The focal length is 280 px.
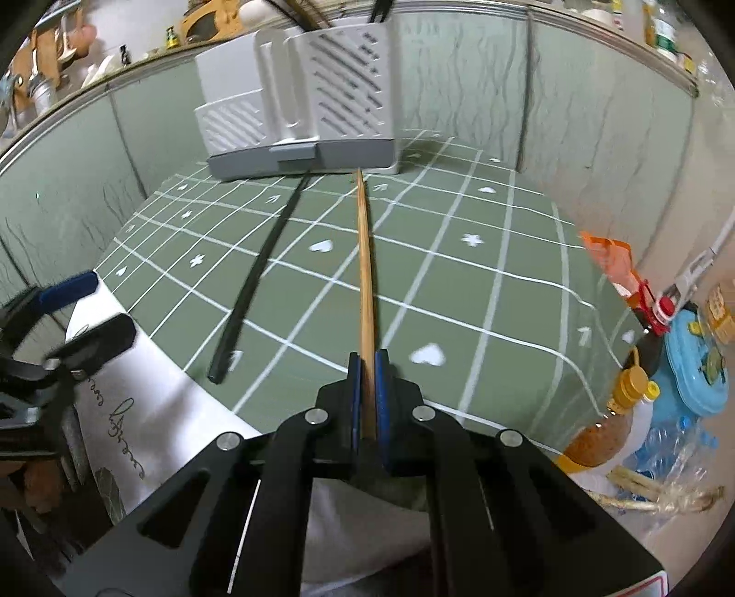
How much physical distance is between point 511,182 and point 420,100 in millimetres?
451

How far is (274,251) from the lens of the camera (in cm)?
20.3

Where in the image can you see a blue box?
(698, 367)

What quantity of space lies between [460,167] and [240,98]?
263 mm

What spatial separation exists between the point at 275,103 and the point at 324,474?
1.038 ft

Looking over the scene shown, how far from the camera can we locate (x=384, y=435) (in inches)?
2.90

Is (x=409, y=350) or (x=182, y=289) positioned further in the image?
(x=182, y=289)

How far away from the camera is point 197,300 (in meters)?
0.176

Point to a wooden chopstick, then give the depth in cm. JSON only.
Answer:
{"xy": [364, 275], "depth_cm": 16.8}

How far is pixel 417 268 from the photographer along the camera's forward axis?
18.0cm

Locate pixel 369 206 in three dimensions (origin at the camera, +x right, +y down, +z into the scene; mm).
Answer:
(4, -74, 235)

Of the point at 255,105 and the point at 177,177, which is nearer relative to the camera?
the point at 255,105

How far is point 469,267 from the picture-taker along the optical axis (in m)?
0.178

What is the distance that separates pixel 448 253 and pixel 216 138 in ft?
0.981

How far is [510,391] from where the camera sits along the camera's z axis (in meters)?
0.120

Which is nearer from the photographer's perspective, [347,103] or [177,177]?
[347,103]

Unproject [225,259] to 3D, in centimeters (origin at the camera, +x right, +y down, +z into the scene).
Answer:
(-11.0, -2.6, 20.2)

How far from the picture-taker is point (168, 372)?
137 millimetres

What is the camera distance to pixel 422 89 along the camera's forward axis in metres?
0.535
